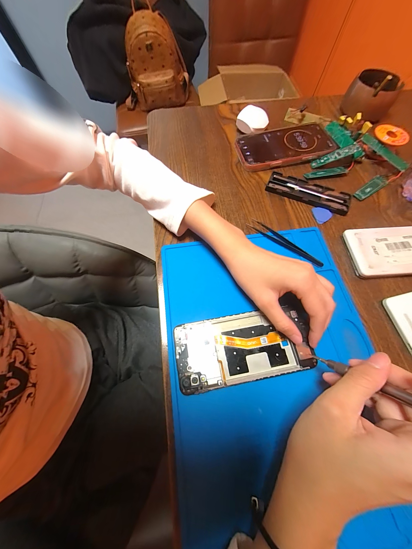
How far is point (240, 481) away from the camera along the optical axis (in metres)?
0.169

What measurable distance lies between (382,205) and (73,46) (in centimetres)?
129.7

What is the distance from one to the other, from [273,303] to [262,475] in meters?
0.152

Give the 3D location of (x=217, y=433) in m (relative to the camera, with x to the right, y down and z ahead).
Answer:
(0.011, 0.154, 0.187)

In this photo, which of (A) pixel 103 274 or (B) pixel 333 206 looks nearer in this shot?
(B) pixel 333 206

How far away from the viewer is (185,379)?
20.3 cm

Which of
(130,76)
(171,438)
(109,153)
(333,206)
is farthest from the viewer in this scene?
(130,76)

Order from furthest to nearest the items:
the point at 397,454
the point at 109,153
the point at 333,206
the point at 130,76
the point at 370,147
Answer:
the point at 130,76, the point at 370,147, the point at 333,206, the point at 109,153, the point at 397,454

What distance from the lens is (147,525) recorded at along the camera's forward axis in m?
0.671

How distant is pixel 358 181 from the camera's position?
32.8 centimetres

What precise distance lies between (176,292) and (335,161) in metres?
0.355

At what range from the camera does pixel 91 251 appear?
455mm

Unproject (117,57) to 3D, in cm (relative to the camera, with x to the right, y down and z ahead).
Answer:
(-36.1, -88.2, 78.9)

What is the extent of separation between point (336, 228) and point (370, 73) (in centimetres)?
35.6

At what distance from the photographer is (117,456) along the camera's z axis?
348 mm

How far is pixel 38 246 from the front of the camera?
43.1 centimetres

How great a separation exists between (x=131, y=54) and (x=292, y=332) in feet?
3.607

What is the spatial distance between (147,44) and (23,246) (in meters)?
0.856

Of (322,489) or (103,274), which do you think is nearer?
(322,489)

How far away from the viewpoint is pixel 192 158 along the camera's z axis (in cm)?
34.3

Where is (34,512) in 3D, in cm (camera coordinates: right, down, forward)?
(-28.5, 39.7, 32.3)

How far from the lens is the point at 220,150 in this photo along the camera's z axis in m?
0.352
